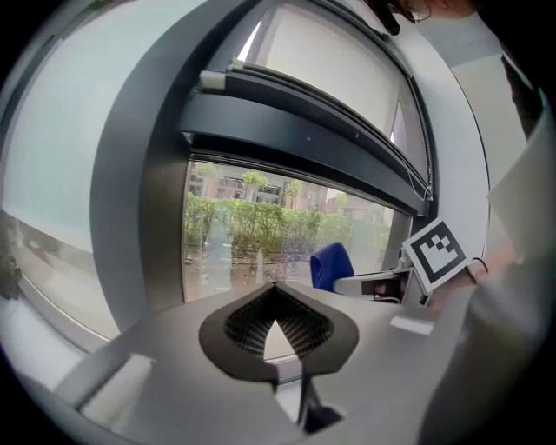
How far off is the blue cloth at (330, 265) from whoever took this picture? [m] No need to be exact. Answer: Roughly 0.19 metres.
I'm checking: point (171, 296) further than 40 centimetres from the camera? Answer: no
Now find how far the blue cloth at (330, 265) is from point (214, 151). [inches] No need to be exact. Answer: I'd say 10 inches.
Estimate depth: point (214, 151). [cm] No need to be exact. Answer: Depth: 19 centimetres.
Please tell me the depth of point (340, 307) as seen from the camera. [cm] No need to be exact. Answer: 6 centimetres, roughly.
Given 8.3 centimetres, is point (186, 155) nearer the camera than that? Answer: no
